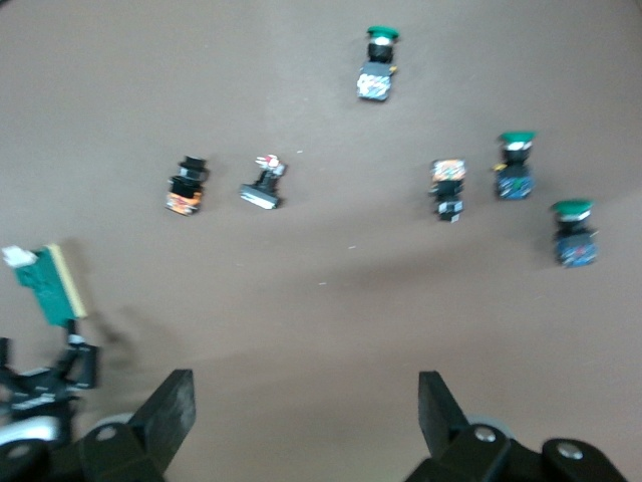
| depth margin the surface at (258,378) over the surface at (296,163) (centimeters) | 8.6 |
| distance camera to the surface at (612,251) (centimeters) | 48.6 |
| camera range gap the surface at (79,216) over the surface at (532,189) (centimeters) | 9.1 |
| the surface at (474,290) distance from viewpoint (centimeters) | 52.1 |
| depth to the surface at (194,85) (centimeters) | 50.7 |
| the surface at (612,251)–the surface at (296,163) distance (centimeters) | 41.8 |
